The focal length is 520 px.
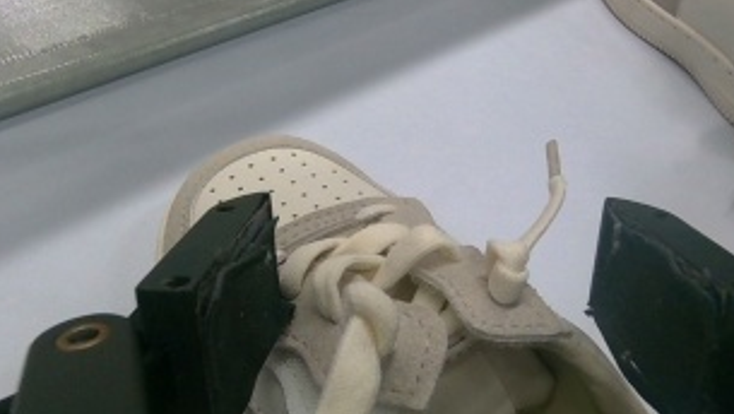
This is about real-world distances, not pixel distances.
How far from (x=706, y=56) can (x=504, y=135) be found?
4.75 inches

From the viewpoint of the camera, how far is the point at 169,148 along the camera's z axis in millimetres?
194

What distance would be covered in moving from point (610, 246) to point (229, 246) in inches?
2.65

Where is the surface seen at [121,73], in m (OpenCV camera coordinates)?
(-0.095, -0.052, 0.212)

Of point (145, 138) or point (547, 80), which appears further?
point (547, 80)

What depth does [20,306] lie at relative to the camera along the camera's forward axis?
0.495ft

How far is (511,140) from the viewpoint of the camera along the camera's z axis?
0.714 ft

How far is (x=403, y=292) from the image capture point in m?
0.089

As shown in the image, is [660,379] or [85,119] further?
[85,119]

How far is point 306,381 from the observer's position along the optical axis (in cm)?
8.1

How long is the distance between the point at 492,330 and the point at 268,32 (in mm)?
196

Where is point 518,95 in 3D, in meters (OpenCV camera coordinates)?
(0.070, -0.051, 0.237)

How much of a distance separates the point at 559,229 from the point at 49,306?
0.551ft

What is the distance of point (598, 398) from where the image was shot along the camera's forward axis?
0.288 feet

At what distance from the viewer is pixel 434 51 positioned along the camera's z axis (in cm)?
25.0

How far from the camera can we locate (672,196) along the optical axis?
8.22 inches

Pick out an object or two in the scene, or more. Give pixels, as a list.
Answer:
- laced shoe (400, 350)

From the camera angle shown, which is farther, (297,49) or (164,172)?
(297,49)
